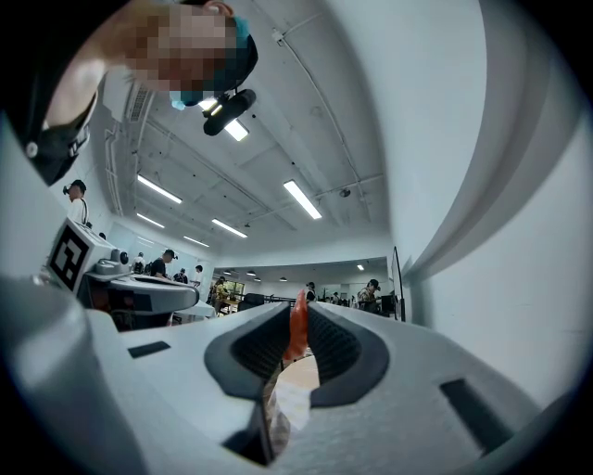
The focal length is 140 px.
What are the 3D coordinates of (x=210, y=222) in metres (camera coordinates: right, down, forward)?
(-3.676, -0.490, 5.318)

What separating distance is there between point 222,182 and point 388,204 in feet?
12.38

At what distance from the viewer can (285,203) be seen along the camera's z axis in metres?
3.61

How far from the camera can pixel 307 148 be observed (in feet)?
6.77

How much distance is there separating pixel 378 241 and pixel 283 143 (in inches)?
117.40

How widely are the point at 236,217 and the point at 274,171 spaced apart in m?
2.83

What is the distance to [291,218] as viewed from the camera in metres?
4.21

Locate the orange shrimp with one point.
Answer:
(298, 326)

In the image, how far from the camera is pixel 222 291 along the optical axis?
3985mm

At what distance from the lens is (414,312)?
163.0cm

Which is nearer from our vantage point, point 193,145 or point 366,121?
point 366,121

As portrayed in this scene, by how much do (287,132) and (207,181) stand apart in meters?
2.62

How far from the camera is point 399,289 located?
4.158 ft

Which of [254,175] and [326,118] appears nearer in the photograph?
[326,118]

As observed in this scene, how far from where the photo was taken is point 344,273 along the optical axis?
556.2cm

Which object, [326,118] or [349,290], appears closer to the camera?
[326,118]

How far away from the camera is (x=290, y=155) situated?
2.04m

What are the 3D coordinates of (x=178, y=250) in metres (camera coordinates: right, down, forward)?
(-5.333, 0.723, 5.086)
